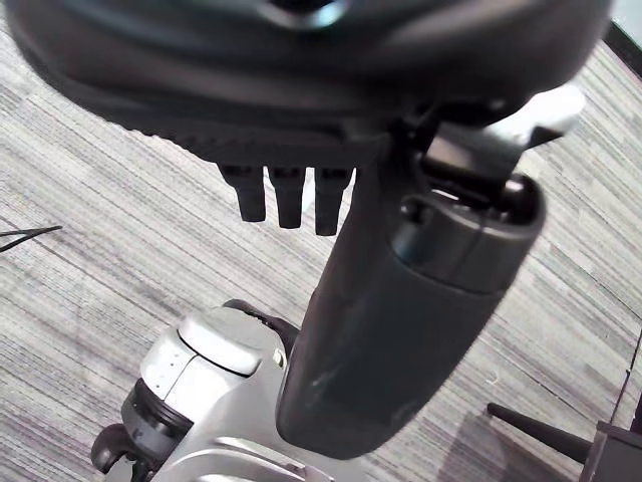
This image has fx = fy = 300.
whats closer to the camera the point at (392, 276) or the point at (125, 234)
(A) the point at (125, 234)
(B) the point at (392, 276)
Answer: (B)
Is the point at (565, 283) nearer to the camera than the point at (321, 137), or the other way round?
(A) the point at (565, 283)
(B) the point at (321, 137)
Answer: (B)
Check: the point at (292, 63) nearer than 26 millimetres to camera?
(A) Yes
(B) No
Answer: (B)
Using depth, how far is the point at (321, 137) from the point at (125, 234)?
(A) 111 millimetres
(B) 197 millimetres
(C) 349 millimetres
(D) 619 millimetres
Answer: (D)
